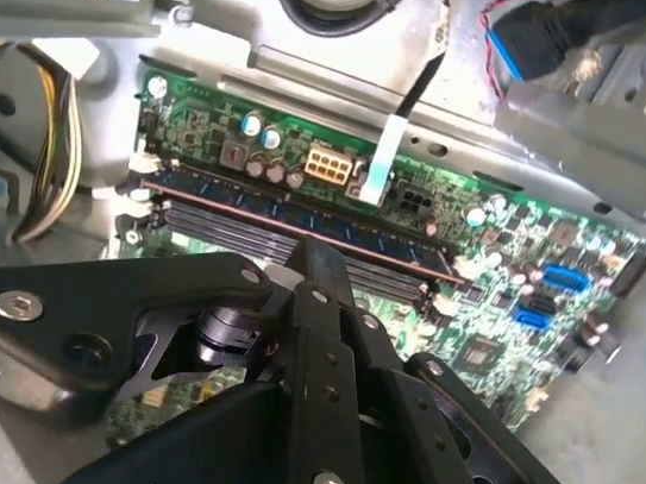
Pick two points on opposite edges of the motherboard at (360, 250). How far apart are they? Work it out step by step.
True span ≈ 23.7 cm
Endpoints: (141, 171), (619, 345)
Apparent span = √((619 − 141)² + (345 − 171)²) = 509 px
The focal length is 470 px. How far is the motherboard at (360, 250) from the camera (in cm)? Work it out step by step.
Depth = focal length × true span ÷ apparent span = 470 × 23.7 ÷ 509 = 21.9 cm
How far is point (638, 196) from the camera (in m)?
0.110
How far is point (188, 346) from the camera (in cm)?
10.5
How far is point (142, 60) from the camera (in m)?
0.202
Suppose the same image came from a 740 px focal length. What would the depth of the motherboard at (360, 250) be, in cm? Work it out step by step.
Depth = focal length × true span ÷ apparent span = 740 × 23.7 ÷ 509 = 34.5 cm
